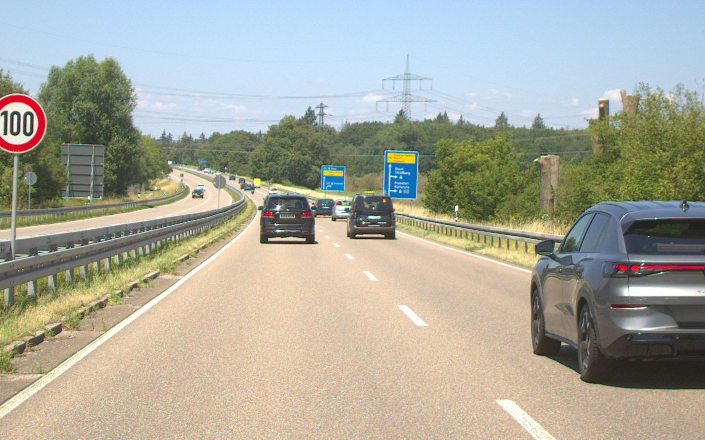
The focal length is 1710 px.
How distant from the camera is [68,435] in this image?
1096 centimetres

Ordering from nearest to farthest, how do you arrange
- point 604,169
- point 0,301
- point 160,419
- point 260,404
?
point 160,419, point 260,404, point 0,301, point 604,169

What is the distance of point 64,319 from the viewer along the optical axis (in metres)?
19.6

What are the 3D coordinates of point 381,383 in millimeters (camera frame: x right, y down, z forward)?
(241, 1350, 14195)

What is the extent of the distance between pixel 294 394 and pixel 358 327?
268 inches

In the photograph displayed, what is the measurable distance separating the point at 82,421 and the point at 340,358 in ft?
16.5

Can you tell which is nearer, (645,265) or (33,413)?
(33,413)

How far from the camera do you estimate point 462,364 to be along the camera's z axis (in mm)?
15936

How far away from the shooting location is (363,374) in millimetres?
14978

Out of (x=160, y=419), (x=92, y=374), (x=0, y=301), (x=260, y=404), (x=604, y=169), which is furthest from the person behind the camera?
(x=604, y=169)

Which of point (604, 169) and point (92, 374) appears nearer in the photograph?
point (92, 374)

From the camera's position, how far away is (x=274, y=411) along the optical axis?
12311 millimetres

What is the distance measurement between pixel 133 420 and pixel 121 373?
3126mm

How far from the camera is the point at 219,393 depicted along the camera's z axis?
528 inches

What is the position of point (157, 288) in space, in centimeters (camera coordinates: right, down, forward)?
(-325, 114, 2839)

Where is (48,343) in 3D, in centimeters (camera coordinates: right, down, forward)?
(-309, 125, 1736)

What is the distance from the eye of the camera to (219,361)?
16208 millimetres

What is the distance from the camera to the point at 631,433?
11.4 m

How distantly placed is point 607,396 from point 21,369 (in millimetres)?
5044

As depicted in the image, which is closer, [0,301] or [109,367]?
[109,367]

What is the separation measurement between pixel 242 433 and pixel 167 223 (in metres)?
33.2

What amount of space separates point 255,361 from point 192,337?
2959 mm

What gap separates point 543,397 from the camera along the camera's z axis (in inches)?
526
